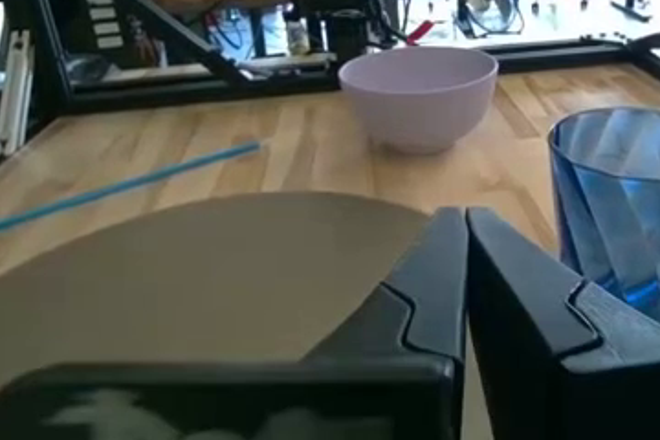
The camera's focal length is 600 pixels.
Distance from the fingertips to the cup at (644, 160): 232 mm.
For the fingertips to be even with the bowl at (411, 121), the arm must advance 386 mm.
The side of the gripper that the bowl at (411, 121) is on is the left.
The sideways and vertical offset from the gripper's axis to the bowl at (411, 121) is 17 mm to the left and 111 mm down.
